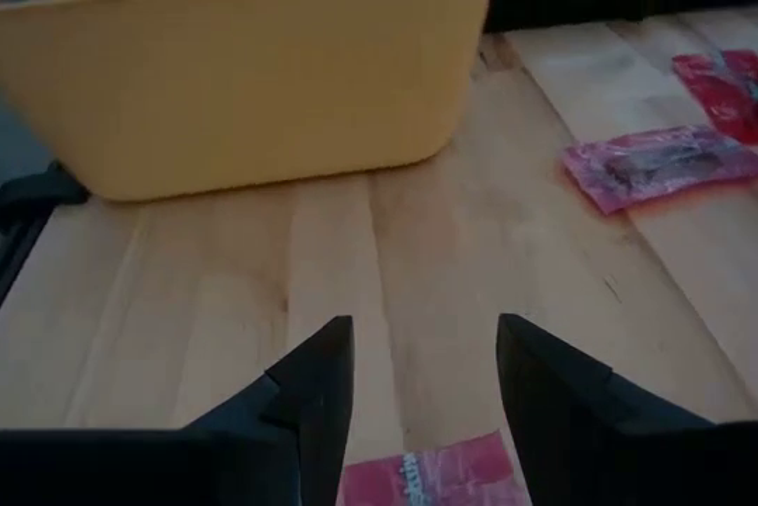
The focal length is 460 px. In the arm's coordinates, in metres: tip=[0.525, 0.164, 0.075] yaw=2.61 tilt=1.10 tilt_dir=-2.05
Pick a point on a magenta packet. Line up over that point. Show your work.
Magenta packet: pixel (437, 471)
Where the gripper would land: (420, 452)
Error right in the image ≈ 0.005 m
Error up in the image ≈ -0.007 m
Image right, in the arm's axes = (cos(yaw), sin(yaw)) = (cos(2.61), sin(2.61)) = (-0.862, 0.507)
Image up, in the arm's axes = (-sin(yaw), cos(yaw)) = (-0.507, -0.862)
Move = error right · image right + error up · image up = 0.005 · (-0.862, 0.507) + (-0.007) · (-0.507, -0.862) = (-0.001, 0.009) m
New position = tip + move = (0.525, 0.164) + (-0.001, 0.009) = (0.524, 0.173) m
Distance to move = √((-0.001)² + 0.009²) = 0.009 m
Lined up already (within 0.02 m)? 0.009 < 0.02, so yes
